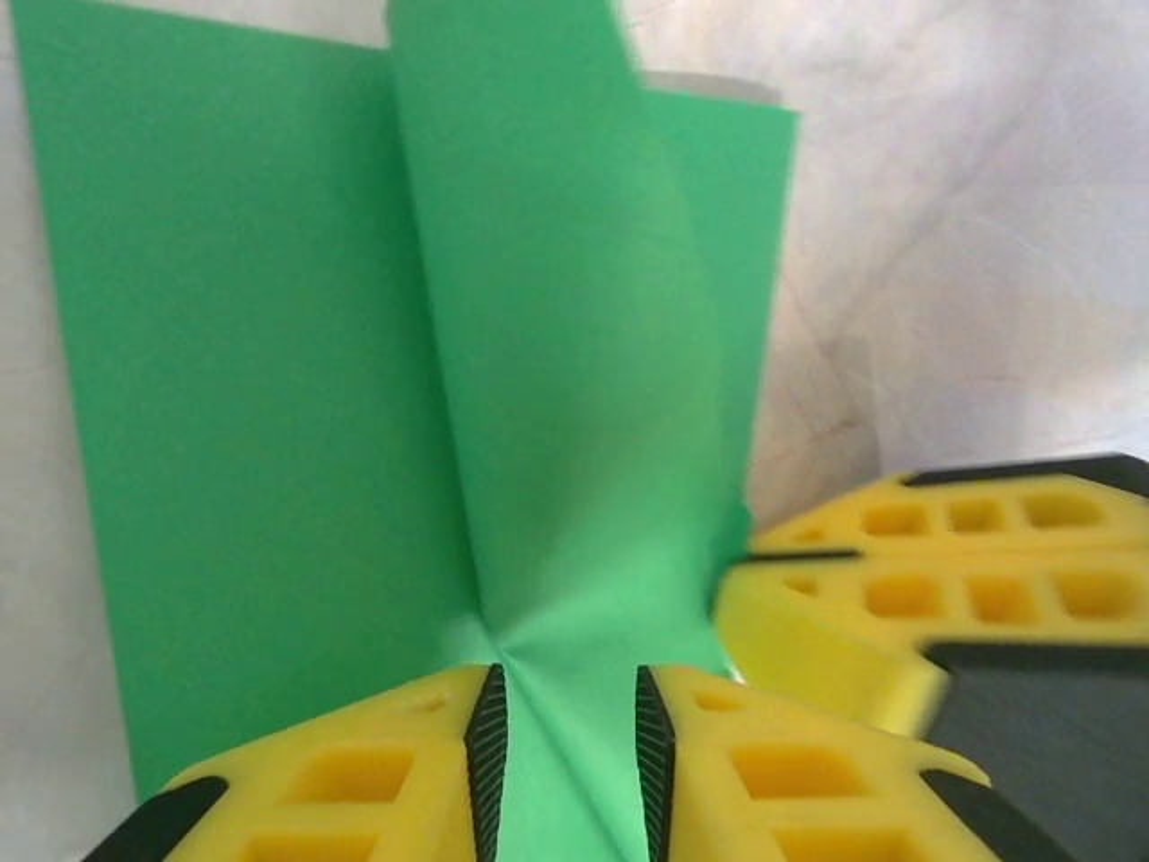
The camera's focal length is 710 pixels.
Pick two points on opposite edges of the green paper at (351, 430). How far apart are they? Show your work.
Real span: about 9.4 cm
Endpoints: (81, 430), (749, 430)
Span in pixels = 749 - 81 = 668 px
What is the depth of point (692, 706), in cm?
7.5
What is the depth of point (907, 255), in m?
0.131
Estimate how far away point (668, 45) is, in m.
0.093
